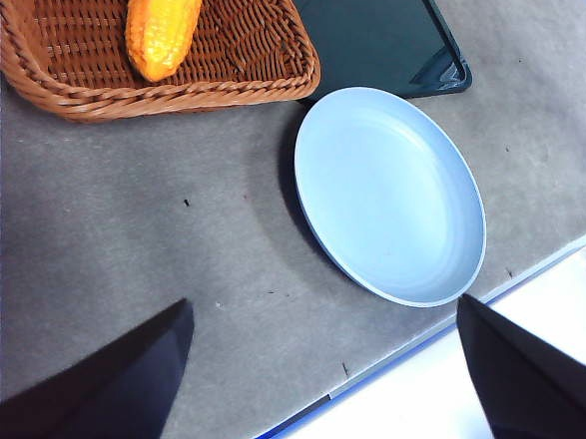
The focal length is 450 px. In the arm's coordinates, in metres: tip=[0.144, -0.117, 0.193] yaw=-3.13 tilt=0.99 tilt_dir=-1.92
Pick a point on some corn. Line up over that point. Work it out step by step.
Corn: at (164, 11)
Where the gripper would land: (179, 398)
Gap right in the image ≈ -0.060 m
Gap up in the image ≈ 0.215 m
Image right, in the arm's axes = (cos(yaw), sin(yaw)) = (cos(-3.13), sin(-3.13)) = (-1.000, -0.012)
Image up, in the arm's axes = (-sin(yaw), cos(yaw)) = (0.012, -1.000)
Move = gap right · image right + gap up · image up = -0.060 · (-1.000, -0.012) + 0.215 · (0.012, -1.000) = (0.063, -0.214) m
Goal = tip + move = (0.144, -0.117) + (0.063, -0.214) = (0.207, -0.331) m
Distance to move = √(0.063² + (-0.214)²) = 0.223 m
Already lined up (within 0.02 m)? 0.223 ≥ 0.02, so no
